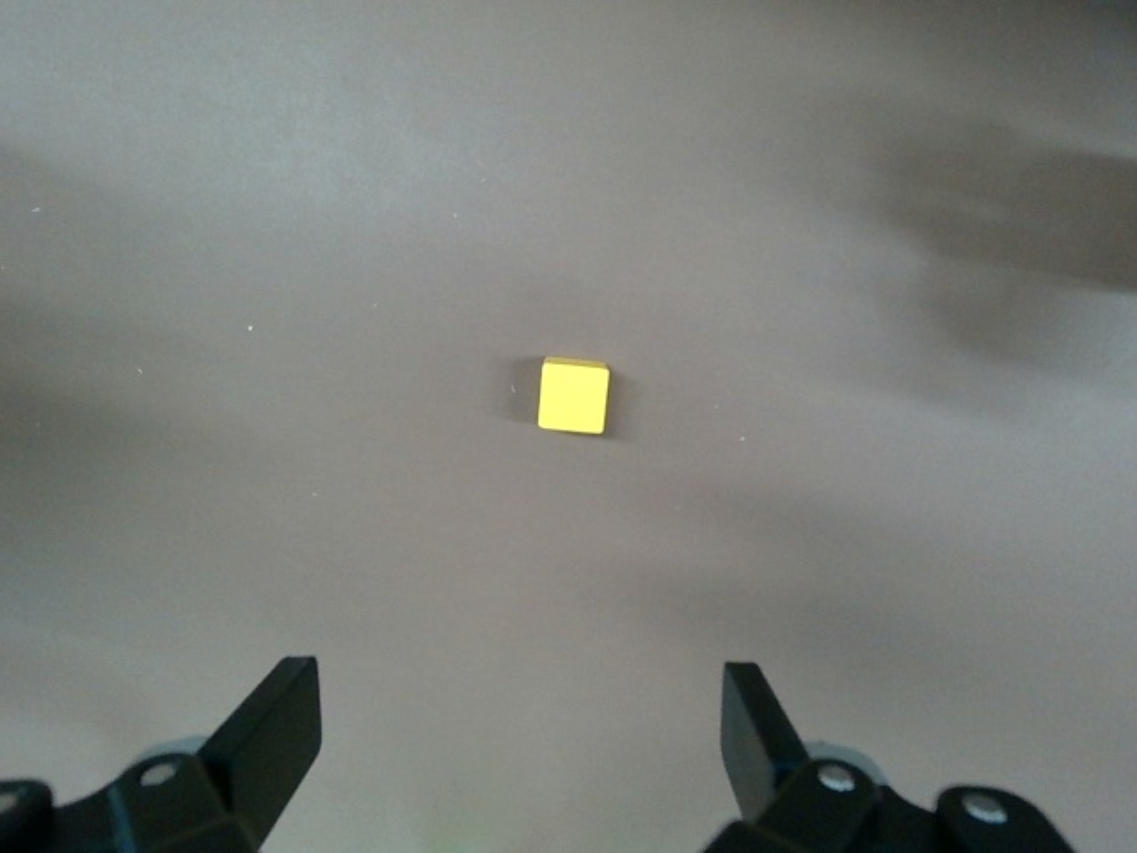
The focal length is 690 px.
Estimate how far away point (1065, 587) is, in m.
0.59
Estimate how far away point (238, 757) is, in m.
0.11
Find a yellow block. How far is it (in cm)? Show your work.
Location: (574, 386)
Edge pixels: (570, 430), (577, 359)
Size in pixels = √((577 − 570)² + (430 − 359)²) = 71 px
Actual size ≈ 5.5 cm
Distance from the camera = focal length × actual size / size in pixels = 690 × 5.5 / 71 = 53.5 cm
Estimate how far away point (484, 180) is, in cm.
52.6
